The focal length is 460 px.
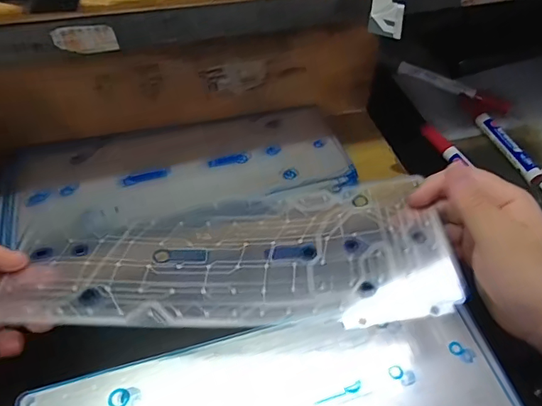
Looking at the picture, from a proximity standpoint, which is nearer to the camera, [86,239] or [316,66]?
[86,239]

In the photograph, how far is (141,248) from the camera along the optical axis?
31.5cm

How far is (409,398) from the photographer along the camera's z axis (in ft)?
0.908

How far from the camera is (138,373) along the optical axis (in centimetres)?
29.2

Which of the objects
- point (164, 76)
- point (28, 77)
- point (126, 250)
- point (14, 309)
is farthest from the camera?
point (164, 76)

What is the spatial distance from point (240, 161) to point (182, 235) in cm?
12.3

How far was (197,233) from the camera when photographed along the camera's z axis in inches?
12.92

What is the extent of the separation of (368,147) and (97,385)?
32.8 cm

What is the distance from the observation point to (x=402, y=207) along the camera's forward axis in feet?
1.061

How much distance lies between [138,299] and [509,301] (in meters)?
0.233

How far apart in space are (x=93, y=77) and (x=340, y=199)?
0.241m

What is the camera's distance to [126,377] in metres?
0.291

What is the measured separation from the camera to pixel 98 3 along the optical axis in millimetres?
277

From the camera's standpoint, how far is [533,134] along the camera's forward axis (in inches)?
20.15

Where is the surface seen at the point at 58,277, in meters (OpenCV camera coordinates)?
(-0.129, 0.046, 0.294)

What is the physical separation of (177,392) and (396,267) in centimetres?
15.6

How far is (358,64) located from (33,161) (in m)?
0.326

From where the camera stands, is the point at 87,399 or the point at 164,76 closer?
the point at 87,399

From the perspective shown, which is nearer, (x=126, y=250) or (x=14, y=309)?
(x=14, y=309)

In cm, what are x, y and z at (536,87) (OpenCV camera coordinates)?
(33.3, -14.5, 55.1)

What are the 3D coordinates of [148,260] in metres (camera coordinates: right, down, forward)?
(-0.079, 0.037, 0.309)

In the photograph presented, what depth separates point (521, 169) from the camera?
458mm

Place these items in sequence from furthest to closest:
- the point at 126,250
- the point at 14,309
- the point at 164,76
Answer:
1. the point at 164,76
2. the point at 126,250
3. the point at 14,309
